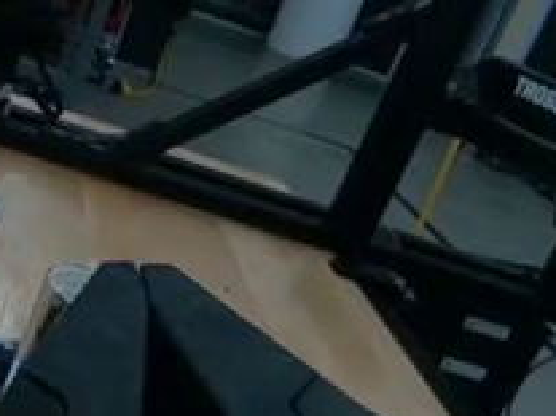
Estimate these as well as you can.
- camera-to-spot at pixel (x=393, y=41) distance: 80.4 centimeters
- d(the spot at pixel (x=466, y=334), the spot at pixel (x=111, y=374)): 78.9 centimeters
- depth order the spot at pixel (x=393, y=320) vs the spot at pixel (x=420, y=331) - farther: The spot at pixel (x=420, y=331)
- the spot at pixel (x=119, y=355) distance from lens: 7.8 centimeters
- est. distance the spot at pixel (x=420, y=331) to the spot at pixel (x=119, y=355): 76.3 centimeters
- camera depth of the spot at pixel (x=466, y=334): 83.9 centimeters
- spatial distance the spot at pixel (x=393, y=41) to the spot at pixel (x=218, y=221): 22.1 centimeters
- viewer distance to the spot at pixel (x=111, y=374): 7.4 centimeters
